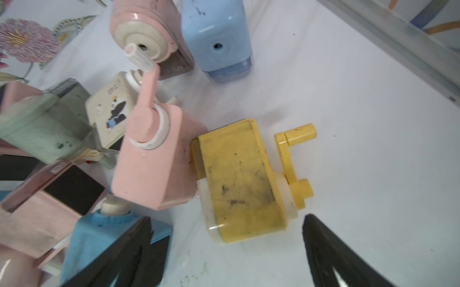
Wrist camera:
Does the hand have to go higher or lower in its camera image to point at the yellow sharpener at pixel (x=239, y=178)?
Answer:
Up
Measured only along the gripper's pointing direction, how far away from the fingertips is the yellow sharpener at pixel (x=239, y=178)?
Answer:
2.9 cm
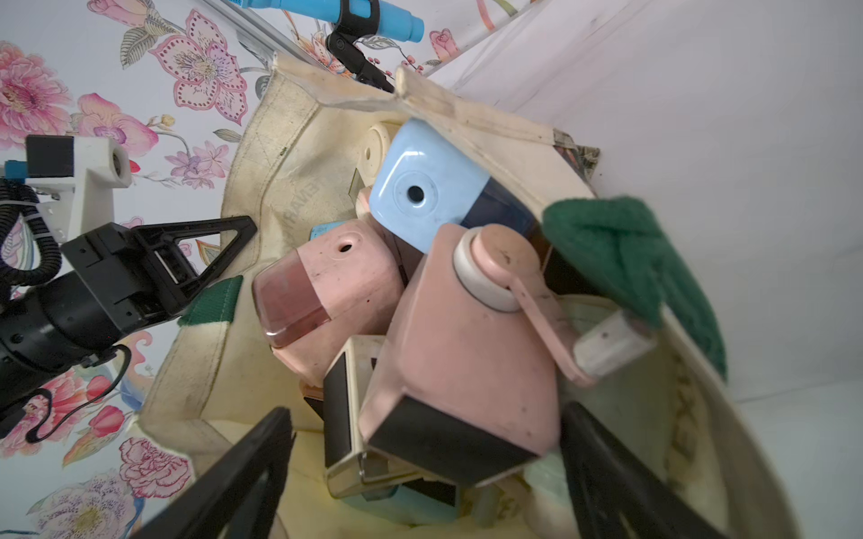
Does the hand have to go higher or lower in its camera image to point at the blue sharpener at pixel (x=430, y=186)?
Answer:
Up
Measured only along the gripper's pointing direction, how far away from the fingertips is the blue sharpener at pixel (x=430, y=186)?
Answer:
7.9 cm
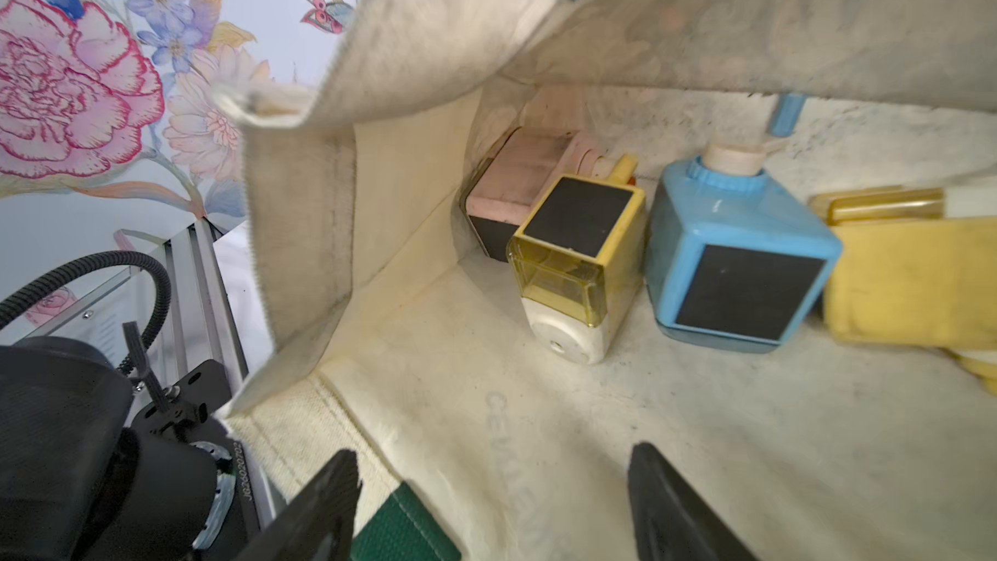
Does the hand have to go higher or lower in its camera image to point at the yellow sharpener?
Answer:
Up
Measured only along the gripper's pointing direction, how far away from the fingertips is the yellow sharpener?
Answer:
8.8 cm
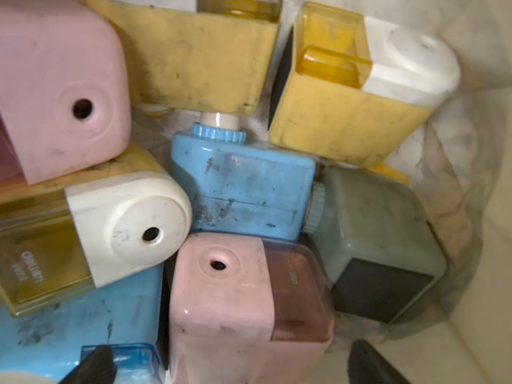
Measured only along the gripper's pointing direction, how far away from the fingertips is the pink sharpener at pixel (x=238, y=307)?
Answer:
4.0 cm
